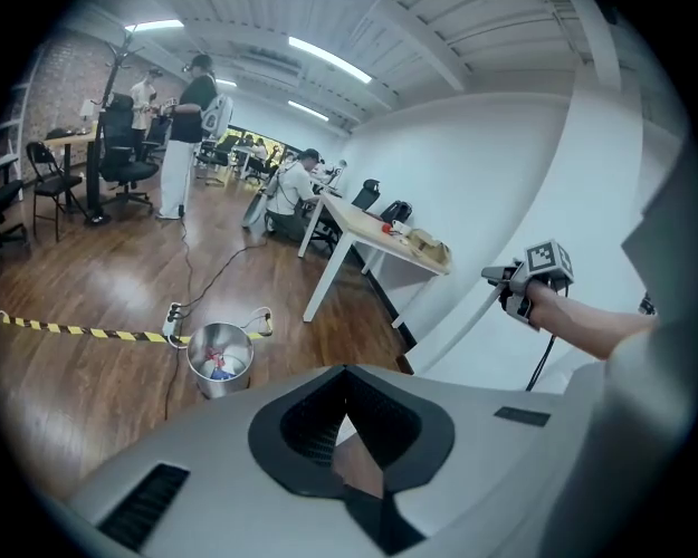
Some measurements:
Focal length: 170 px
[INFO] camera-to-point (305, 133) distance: 385 centimeters
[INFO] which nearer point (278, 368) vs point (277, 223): point (278, 368)
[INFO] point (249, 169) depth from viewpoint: 361 centimeters
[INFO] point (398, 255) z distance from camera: 103 centimeters
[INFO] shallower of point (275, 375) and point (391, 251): point (275, 375)
